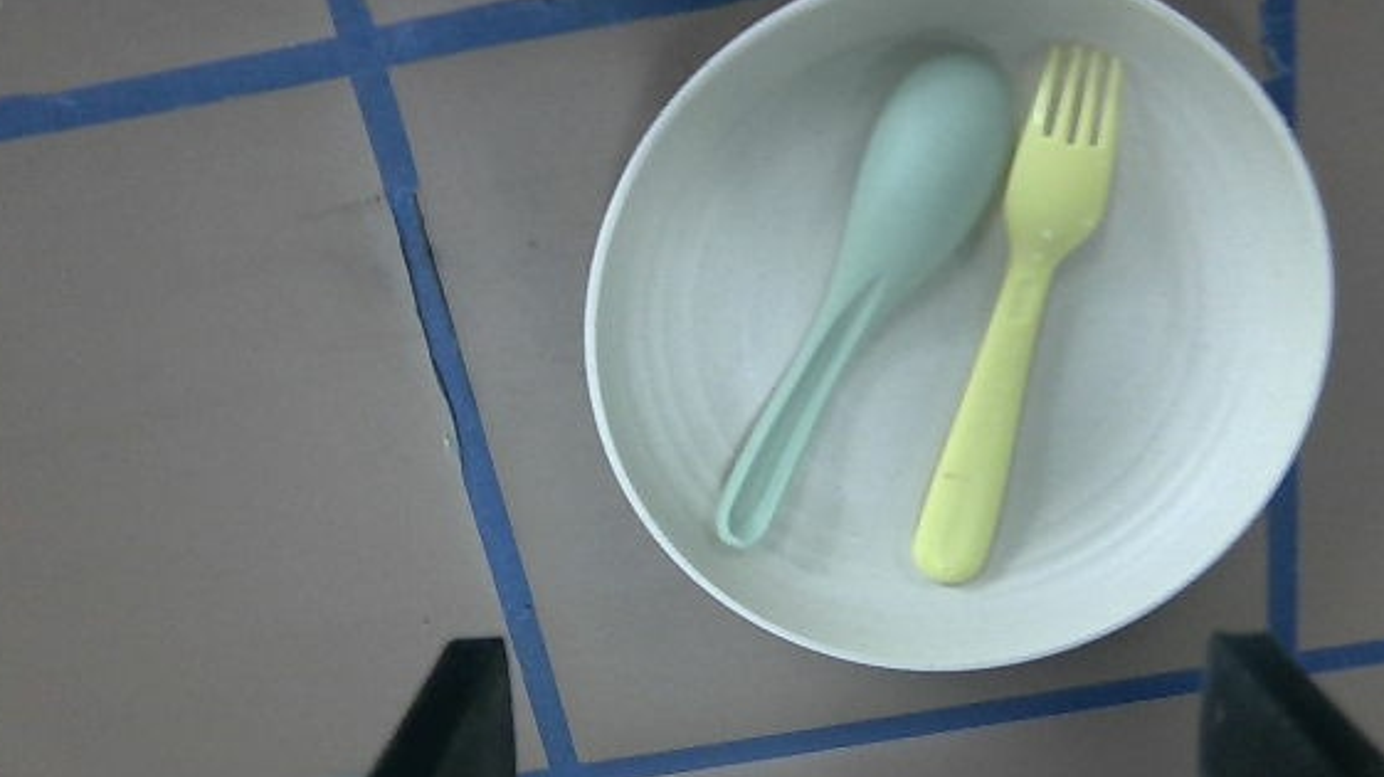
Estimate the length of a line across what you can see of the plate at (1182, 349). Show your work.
Real size: about 19.6 cm
Opposite edges: (585, 313), (1330, 313)
Apparent size = 1330 - 585 = 745 px
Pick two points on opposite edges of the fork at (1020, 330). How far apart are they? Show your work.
Real size: about 15.6 cm
Opposite edges: (955, 583), (1094, 48)
Apparent size = sqrt((1094 - 955)^2 + (583 - 48)^2) = 553 px
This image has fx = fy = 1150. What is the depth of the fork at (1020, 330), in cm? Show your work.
Distance from the camera = focal length * real size / apparent size = 1150 * 15.6 / 553 = 32.4 cm
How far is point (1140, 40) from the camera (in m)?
0.294
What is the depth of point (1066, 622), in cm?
34.2
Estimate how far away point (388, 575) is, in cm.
35.4
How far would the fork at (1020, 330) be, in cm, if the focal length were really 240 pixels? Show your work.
Distance from the camera = focal length * real size / apparent size = 240 * 15.6 / 553 = 6.8 cm
